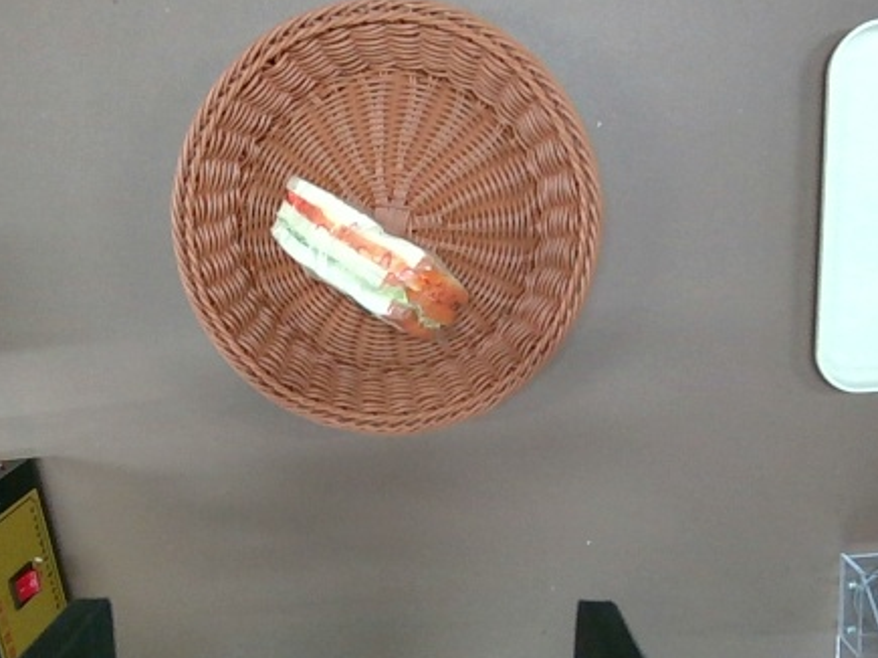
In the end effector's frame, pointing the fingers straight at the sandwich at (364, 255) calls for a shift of 0.01 m to the left and 0.06 m up.
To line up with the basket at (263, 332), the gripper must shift left.
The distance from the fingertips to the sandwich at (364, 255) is 0.34 m.
